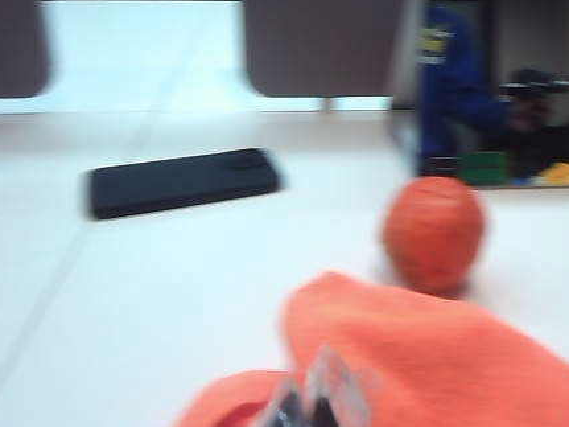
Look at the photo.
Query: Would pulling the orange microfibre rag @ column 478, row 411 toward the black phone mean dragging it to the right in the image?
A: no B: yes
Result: A
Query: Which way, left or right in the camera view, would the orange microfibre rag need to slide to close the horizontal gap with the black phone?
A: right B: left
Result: B
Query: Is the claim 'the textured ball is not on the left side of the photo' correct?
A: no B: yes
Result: B
